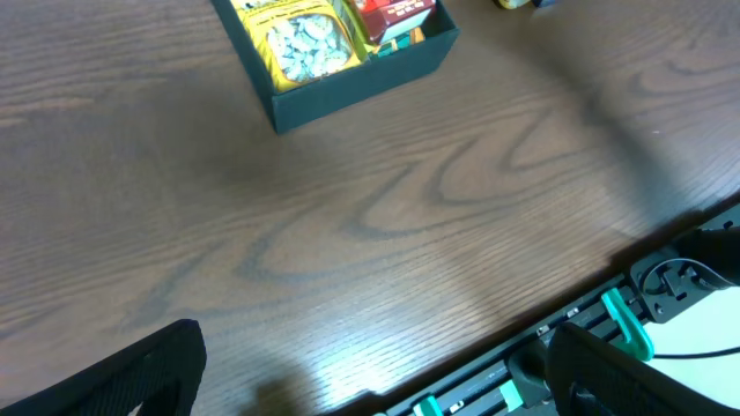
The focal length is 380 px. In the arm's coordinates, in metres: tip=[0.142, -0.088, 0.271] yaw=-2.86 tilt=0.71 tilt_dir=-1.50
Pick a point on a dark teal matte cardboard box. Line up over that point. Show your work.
Dark teal matte cardboard box: pixel (294, 108)
Going straight down, the gripper lands at: (316, 309)
Error right in the picture: about -0.032 m
Error up in the picture: about 0.187 m
Picture right, in the arm's axes = (cos(yaw), sin(yaw)) = (cos(-2.86), sin(-2.86)) = (-0.961, -0.278)
Picture up, in the arm's axes = (-sin(yaw), cos(yaw)) = (0.278, -0.961)
Move = error right * picture right + error up * picture up = -0.032 * (-0.961, -0.278) + 0.187 * (0.278, -0.961) = (0.083, -0.171) m
Goal = tip + move = (0.142, -0.088) + (0.083, -0.171) = (0.225, -0.259) m
Length of the move = sqrt(0.083^2 + (-0.171)^2) = 0.190 m
Lined up to begin with (within 0.02 m)? 0.190 >= 0.02, so no
